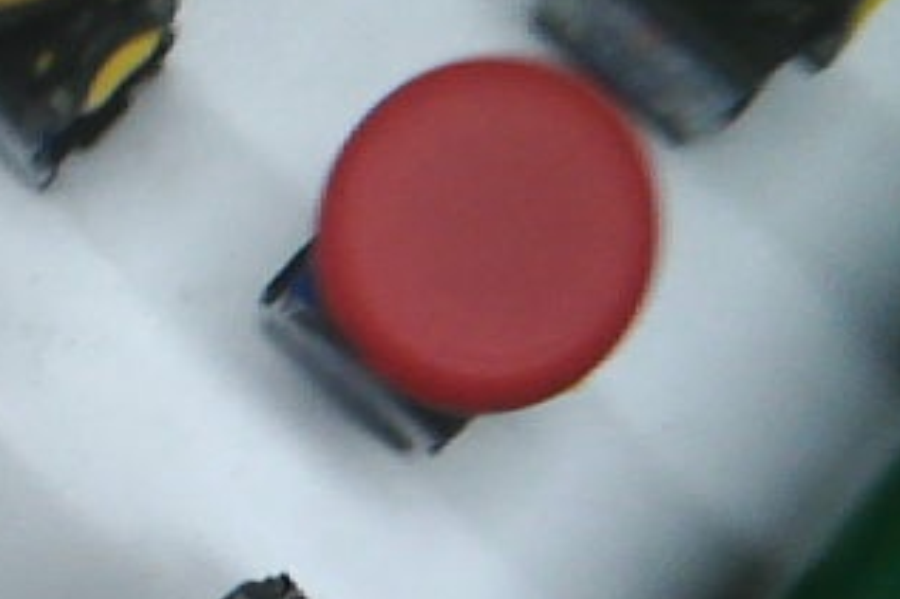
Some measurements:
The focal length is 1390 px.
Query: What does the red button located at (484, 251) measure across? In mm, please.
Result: 39 millimetres
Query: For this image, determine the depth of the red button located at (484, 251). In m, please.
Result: 0.153 metres
